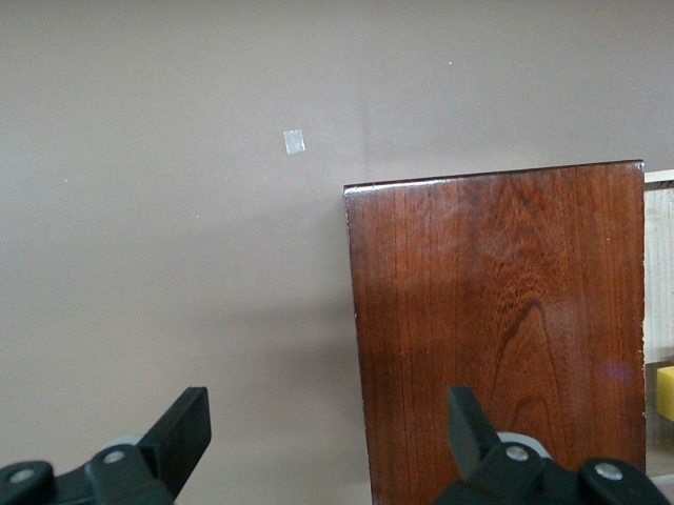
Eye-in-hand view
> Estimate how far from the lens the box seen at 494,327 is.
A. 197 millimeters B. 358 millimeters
B. 358 millimeters
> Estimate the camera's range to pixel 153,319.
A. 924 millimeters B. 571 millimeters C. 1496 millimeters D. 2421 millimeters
B. 571 millimeters
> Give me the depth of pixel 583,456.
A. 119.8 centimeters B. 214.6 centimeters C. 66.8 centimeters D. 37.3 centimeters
D. 37.3 centimeters
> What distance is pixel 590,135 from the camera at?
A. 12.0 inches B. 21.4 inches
B. 21.4 inches
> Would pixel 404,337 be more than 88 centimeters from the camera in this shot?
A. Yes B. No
B. No
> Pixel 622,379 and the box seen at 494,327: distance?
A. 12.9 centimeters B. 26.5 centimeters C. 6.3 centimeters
A. 12.9 centimeters
